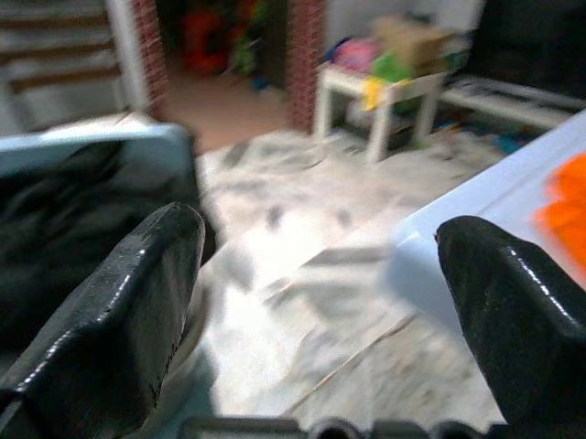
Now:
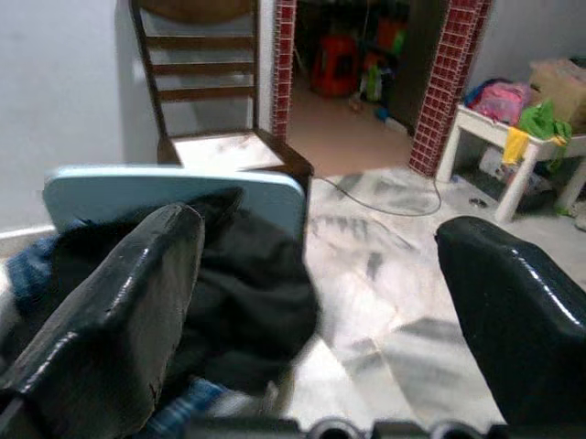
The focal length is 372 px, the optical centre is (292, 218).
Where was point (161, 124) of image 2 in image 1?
[21, 117]
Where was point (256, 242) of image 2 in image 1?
[150, 174]
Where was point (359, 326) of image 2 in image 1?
[271, 269]
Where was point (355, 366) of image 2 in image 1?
[274, 301]
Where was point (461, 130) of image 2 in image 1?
[328, 86]
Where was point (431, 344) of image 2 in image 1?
[334, 269]
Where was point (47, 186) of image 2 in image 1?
out of view
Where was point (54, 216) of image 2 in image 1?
out of view
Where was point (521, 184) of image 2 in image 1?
[384, 126]
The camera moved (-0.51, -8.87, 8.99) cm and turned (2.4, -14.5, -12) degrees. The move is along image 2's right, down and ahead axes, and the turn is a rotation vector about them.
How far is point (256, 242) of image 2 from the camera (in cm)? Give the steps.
Same point in image 1: (150, 174)
Lens distortion: small
Without the rotation = (150, 174) rotated by (-2.4, 14.5, 12) degrees = (260, 174)
Parallax in y = 174 - 242 = -68 px
Pixels from centre = 174 - 218 = -44 px
Depth = (focal length * move down - pixels from centre * move ahead) / parallax = (372 * (-8.87) - (-44) * 8.99) / (-68) = (-3299.64 - (-395.56)) / (-68) = -2904.08 / (-68) = 42.7 cm
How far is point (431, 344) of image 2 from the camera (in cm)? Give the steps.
Same point in image 1: (334, 269)
Lens distortion: small
Without the rotation = (334, 269) rotated by (-2.4, 14.5, 12) degrees = (420, 307)
Parallax in y = 307 - 344 = -37 px
Pixels from centre = 307 - 218 = 89 px
Depth = (focal length * move down - pixels from centre * move ahead) / parallax = (372 * (-8.87) - 89 * 8.99) / (-37) = (-3299.64 - 800.11) / (-37) = -4099.75 / (-37) = 110.8 cm
